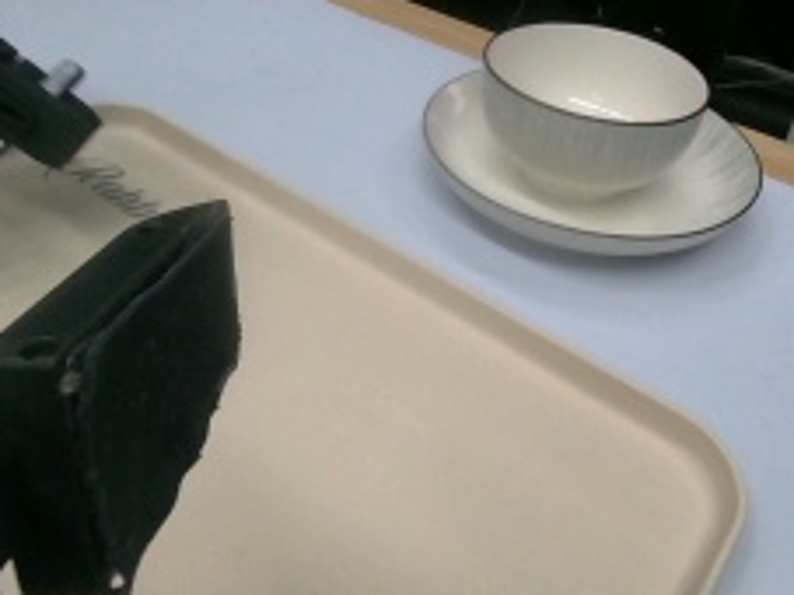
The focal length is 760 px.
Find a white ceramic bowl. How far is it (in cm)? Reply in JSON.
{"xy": [596, 96], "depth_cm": 42.3}
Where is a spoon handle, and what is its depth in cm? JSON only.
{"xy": [64, 75], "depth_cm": 30.3}
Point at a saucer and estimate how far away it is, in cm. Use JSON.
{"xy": [550, 218], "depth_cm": 37.7}
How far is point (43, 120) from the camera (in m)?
0.296
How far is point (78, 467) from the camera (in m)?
0.066
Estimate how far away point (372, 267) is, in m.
0.342
